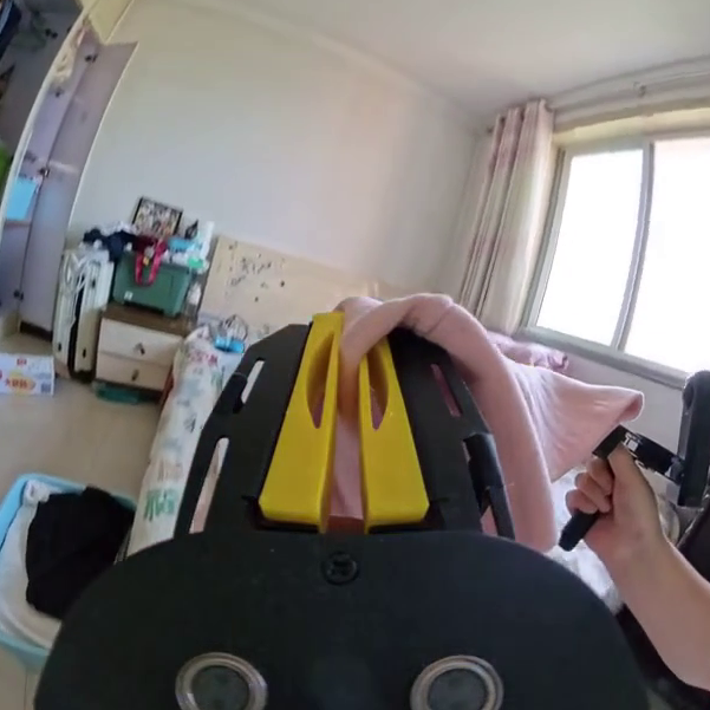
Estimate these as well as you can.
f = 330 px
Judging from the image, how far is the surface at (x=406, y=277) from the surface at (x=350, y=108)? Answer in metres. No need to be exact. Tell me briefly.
Estimated: 1.6 m.
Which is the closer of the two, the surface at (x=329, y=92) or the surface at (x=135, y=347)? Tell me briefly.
The surface at (x=135, y=347), I think.
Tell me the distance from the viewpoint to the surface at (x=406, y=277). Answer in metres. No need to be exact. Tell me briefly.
Its depth is about 3.0 m.
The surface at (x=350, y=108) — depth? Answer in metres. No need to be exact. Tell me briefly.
About 2.3 m from the camera.
